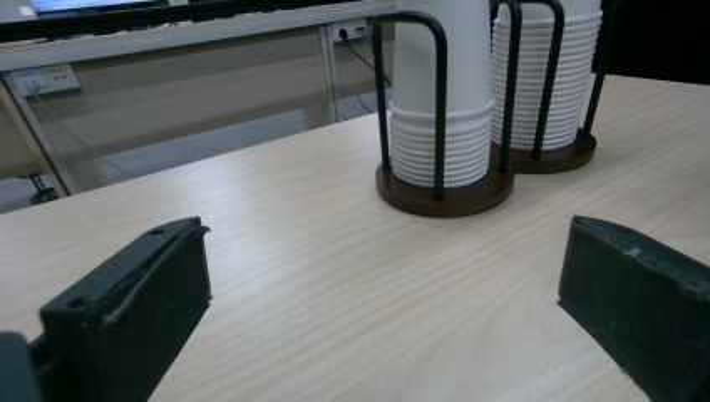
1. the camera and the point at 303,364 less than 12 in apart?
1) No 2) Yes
2)
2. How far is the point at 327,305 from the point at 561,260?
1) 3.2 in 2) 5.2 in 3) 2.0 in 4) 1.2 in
2)
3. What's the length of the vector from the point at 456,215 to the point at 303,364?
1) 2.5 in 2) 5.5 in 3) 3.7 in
2)
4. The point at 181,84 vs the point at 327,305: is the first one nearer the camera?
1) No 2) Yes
1)
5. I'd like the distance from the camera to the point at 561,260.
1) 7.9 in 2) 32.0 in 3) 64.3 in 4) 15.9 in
1)
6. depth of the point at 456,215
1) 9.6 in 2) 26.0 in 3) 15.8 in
1)
